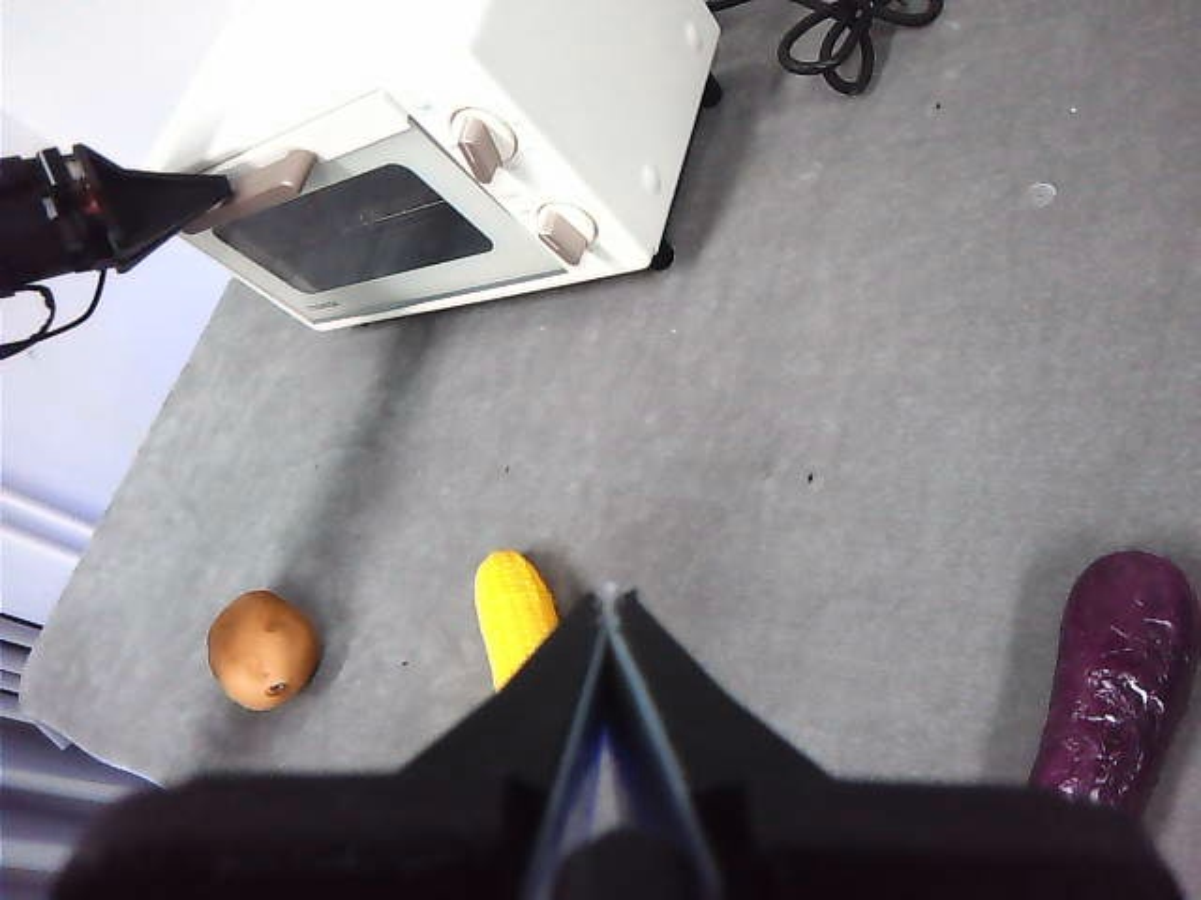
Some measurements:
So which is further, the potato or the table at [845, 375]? It's the potato.
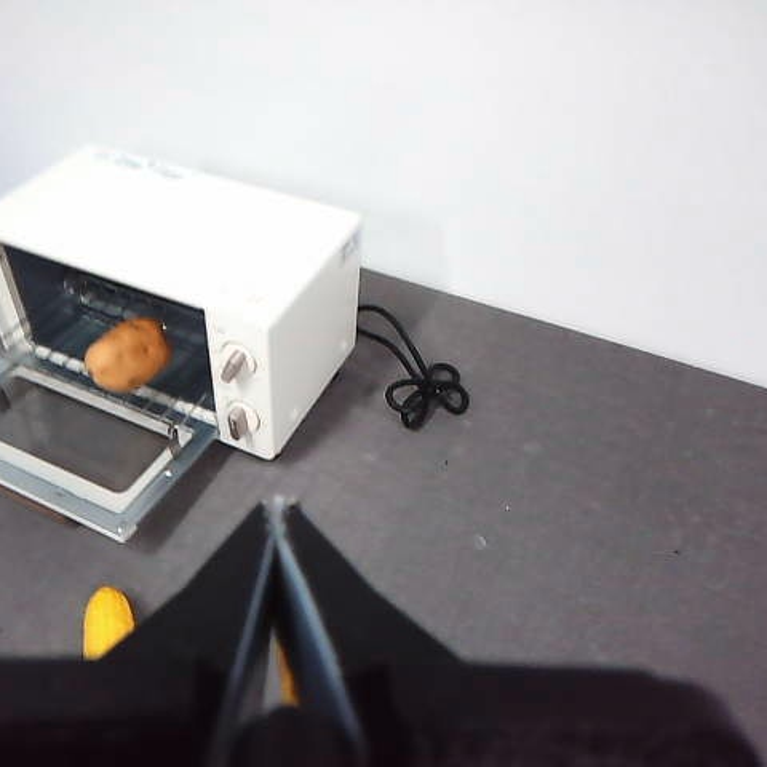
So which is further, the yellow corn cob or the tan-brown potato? It's the tan-brown potato.
